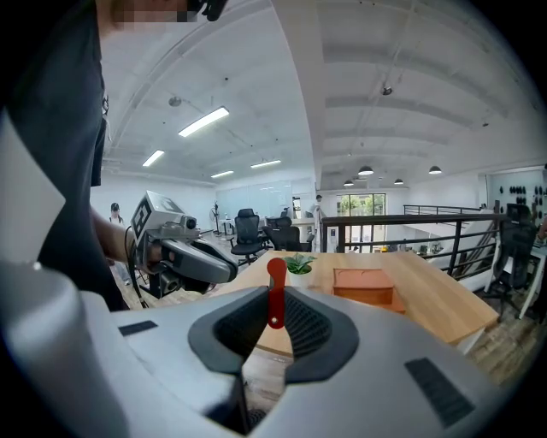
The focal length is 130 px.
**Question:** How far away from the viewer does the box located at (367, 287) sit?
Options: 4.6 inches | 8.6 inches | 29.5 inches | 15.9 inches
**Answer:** 15.9 inches

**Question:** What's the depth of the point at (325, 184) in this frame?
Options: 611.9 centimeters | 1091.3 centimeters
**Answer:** 611.9 centimeters

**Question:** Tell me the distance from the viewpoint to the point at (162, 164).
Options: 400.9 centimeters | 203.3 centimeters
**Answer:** 400.9 centimeters

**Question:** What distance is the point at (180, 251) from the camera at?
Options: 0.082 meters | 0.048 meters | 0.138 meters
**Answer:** 0.138 meters

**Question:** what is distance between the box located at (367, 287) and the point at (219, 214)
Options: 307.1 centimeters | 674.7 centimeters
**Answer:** 674.7 centimeters

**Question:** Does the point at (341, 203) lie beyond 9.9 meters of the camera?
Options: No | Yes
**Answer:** No

